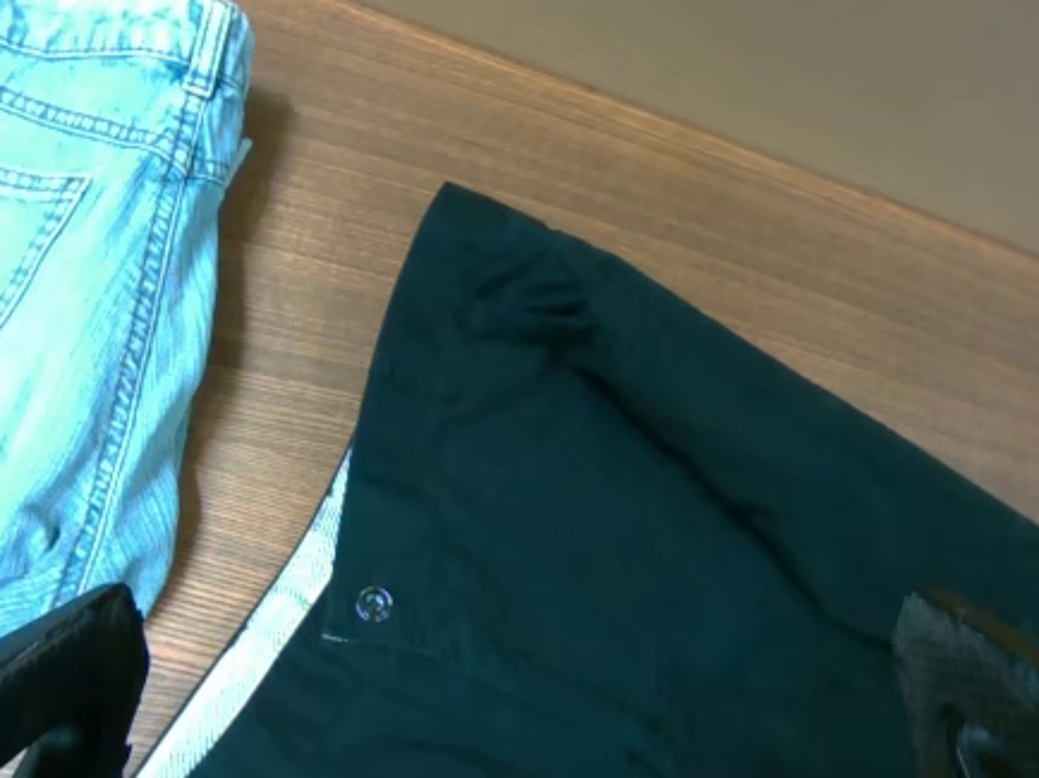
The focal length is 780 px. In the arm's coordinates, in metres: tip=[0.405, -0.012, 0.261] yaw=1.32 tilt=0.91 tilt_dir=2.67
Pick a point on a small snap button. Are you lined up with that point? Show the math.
Small snap button: at (372, 606)
Going straight down, the gripper lands at: (350, 674)
Gap right in the image ≈ 0.006 m
Gap up in the image ≈ 0.028 m
Image right, in the arm's axes = (cos(yaw), sin(yaw)) = (cos(1.32), sin(1.32)) = (0.248, 0.969)
Image up, in the arm's axes = (-sin(yaw), cos(yaw)) = (-0.969, 0.248)
Move = gap right × image right + gap up × image up = 0.006 × (0.248, 0.969) + 0.028 × (-0.969, 0.248) = (-0.026, 0.013) m
New position = tip + move = (0.405, -0.012) + (-0.026, 0.013) = (0.379, 0.001) m
Length of the move = √((-0.026)² + 0.013²) = 0.029 m
Lined up (within 0.02 m)? 0.029 ≥ 0.02, so no
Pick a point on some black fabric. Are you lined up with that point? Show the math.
Black fabric: at (649, 535)
Going straight down, the gripper lands at: (350, 674)
Gap right in the image ≈ 0.143 m
Gap up in the image ≈ 0.069 m
Image right, in the arm's axes = (cos(yaw), sin(yaw)) = (cos(1.32), sin(1.32)) = (0.248, 0.969)
Image up, in the arm's axes = (-sin(yaw), cos(yaw)) = (-0.969, 0.248)
Move = gap right × image right + gap up × image up = 0.143 × (0.248, 0.969) + 0.069 × (-0.969, 0.248) = (-0.031, 0.156) m
New position = tip + move = (0.405, -0.012) + (-0.031, 0.156) = (0.374, 0.144) m
Length of the move = √((-0.031)² + 0.156²) = 0.159 m
Lined up (within 0.02 m)? 0.159 ≥ 0.02, so no
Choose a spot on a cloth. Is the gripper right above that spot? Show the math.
Cloth: at (1, 108)
Going straight down, the gripper lands at: (350, 674)
Gap right in the image ≈ -0.186 m
Gap up in the image ≈ 0.235 m
Image right, in the arm's axes = (cos(yaw), sin(yaw)) = (cos(1.32), sin(1.32)) = (0.248, 0.969)
Image up, in the arm's axes = (-sin(yaw), cos(yaw)) = (-0.969, 0.248)
Move = gap right × image right + gap up × image up = -0.186 × (0.248, 0.969) + 0.235 × (-0.969, 0.248) = (-0.274, -0.122) m
New position = tip + move = (0.405, -0.012) + (-0.274, -0.122) = (0.131, -0.134) m
Length of the move = √((-0.274)² + (-0.122)²) = 0.300 m
Lined up (within 0.02 m)? 0.300 ≥ 0.02, so no
